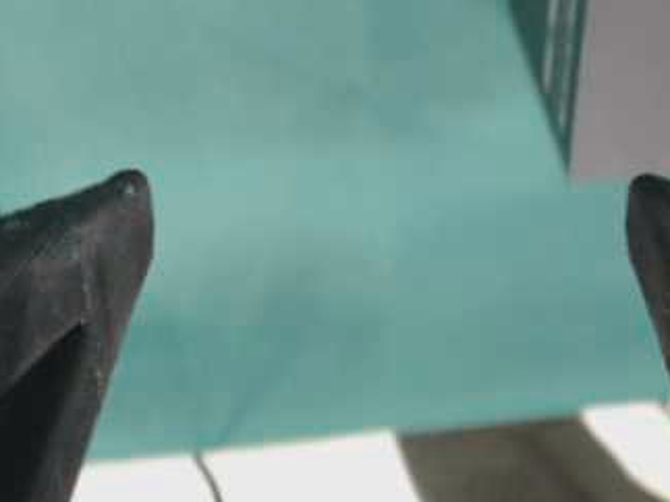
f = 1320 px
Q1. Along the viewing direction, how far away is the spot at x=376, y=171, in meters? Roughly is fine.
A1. About 0.42 meters.

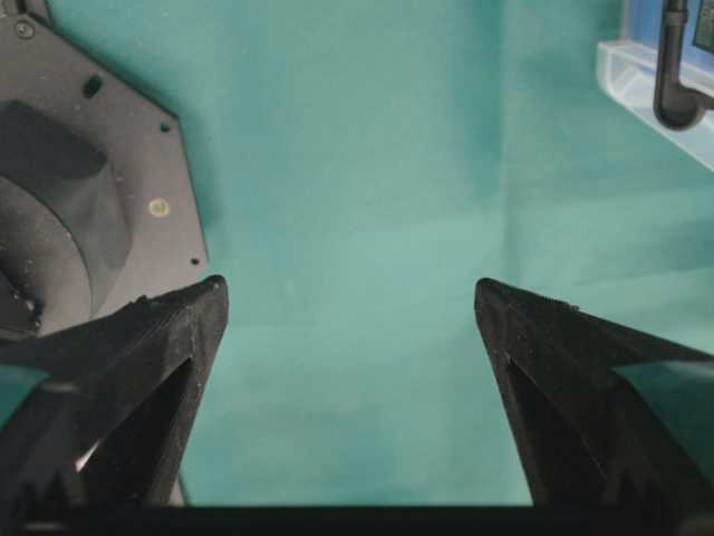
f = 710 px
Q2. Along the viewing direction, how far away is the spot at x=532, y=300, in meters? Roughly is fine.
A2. About 0.14 meters.

